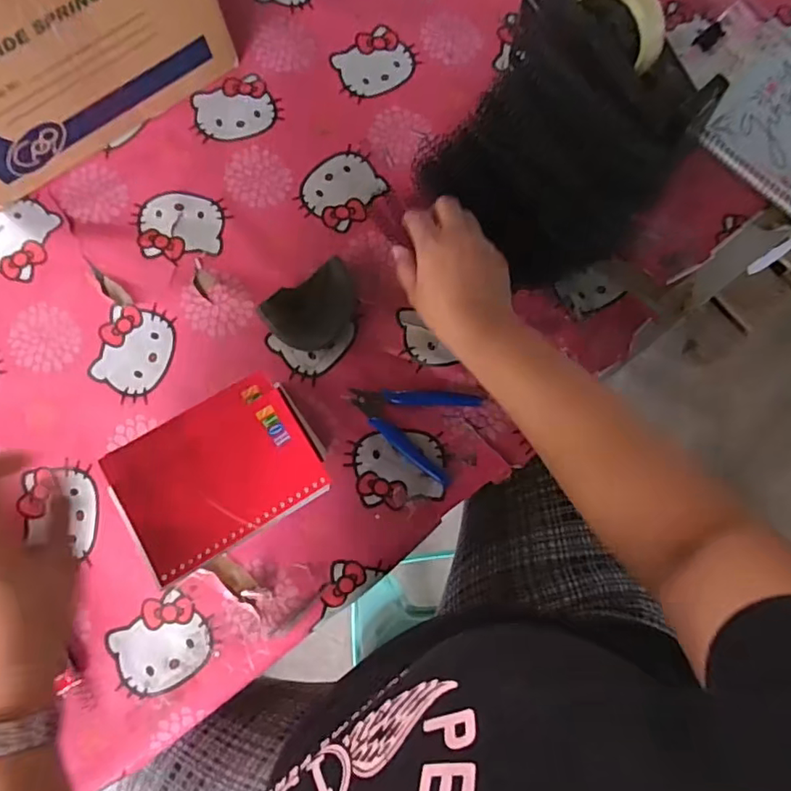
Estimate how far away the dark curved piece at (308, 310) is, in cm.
52.1
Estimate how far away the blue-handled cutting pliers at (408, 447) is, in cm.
51.6
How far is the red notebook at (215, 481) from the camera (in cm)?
39.8
